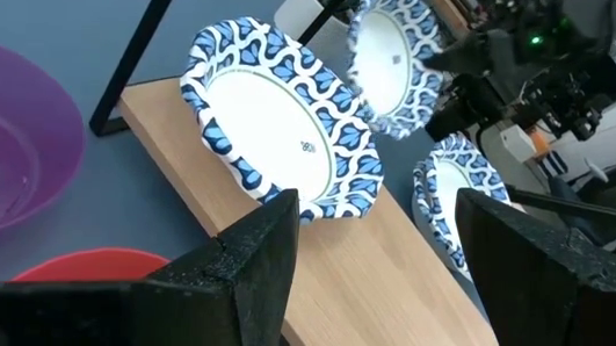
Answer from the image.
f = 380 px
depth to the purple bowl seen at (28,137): 239 millimeters
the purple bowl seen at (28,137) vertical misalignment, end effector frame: down: 23 millimeters
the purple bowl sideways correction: left: 213 millimeters
